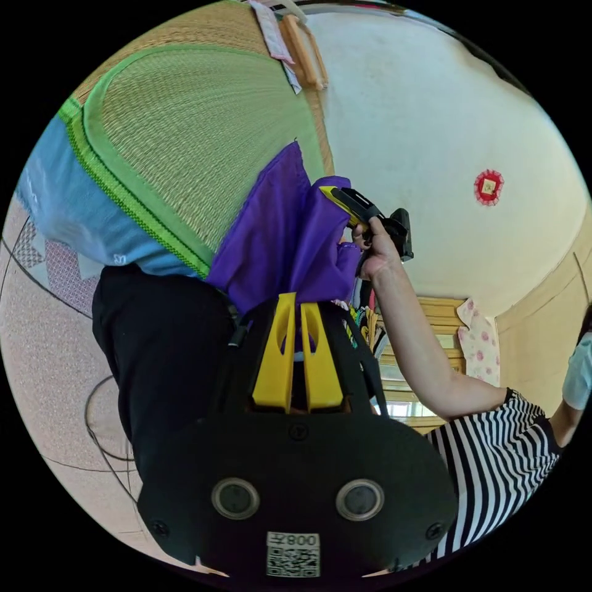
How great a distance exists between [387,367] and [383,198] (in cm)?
236.9

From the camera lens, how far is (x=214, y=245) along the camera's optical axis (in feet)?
0.765

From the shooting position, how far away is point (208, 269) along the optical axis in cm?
22.7

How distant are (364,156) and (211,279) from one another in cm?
159.2

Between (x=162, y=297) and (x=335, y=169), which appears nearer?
(x=162, y=297)

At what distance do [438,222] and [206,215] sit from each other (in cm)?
207.4

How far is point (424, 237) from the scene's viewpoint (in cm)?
157.0

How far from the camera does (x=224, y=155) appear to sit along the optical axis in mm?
222

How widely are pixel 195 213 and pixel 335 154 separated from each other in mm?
1537

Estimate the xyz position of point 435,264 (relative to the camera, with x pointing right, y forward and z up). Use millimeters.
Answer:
(1835, 1853, 490)

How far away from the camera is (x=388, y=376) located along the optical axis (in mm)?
2381

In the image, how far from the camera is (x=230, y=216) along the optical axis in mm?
265

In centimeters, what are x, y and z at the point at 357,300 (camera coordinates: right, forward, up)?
(81.7, 225.2, 2.4)

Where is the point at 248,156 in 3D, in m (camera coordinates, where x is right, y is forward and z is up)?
(-0.104, 0.284, 0.309)

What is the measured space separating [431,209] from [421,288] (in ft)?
5.029

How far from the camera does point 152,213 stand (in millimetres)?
136

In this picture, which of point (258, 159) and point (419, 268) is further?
point (419, 268)

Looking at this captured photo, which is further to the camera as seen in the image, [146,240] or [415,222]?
[415,222]

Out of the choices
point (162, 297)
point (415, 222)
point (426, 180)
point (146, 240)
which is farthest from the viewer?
point (415, 222)

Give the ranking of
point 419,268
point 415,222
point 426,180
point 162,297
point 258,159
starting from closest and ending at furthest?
point 162,297 → point 258,159 → point 426,180 → point 415,222 → point 419,268

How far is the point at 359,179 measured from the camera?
128.8cm

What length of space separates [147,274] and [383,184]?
177.4 centimetres

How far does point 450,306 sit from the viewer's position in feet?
7.421
